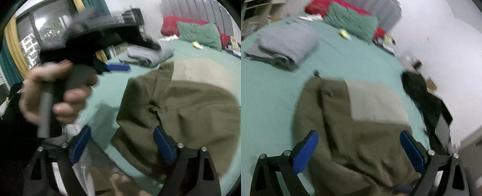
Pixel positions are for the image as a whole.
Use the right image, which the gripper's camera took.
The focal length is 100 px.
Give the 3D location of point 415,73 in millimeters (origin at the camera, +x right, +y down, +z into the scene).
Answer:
(544, -253, 906)

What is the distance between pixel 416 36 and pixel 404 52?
0.58 metres

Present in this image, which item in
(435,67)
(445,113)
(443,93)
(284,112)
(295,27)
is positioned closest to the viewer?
(284,112)

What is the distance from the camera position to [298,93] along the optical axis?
0.27 metres

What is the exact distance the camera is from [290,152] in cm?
5.8

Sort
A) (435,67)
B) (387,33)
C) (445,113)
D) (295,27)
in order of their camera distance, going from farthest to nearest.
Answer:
(435,67), (387,33), (445,113), (295,27)

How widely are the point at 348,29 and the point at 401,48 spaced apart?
1.72 metres

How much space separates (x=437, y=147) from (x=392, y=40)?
1.59 meters

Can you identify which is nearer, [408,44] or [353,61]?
[353,61]

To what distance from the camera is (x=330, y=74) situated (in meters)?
0.39

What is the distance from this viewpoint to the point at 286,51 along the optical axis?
0.24m

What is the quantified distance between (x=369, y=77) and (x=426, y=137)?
0.53 meters

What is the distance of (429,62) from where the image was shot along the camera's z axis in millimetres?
2208

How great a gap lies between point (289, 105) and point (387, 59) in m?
1.06

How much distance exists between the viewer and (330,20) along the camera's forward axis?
89.6 cm

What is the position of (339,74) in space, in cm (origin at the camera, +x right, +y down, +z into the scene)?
(-9.3, -9.9, 42.1)

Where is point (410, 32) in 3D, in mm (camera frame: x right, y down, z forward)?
(1143, -1515, 1817)

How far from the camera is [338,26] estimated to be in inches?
36.52

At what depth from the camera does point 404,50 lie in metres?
2.24

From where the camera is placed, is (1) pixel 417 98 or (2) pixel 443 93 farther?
(2) pixel 443 93

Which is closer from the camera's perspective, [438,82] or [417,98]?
[417,98]

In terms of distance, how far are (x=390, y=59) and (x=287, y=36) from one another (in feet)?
3.56

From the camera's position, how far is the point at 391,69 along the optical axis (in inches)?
34.48
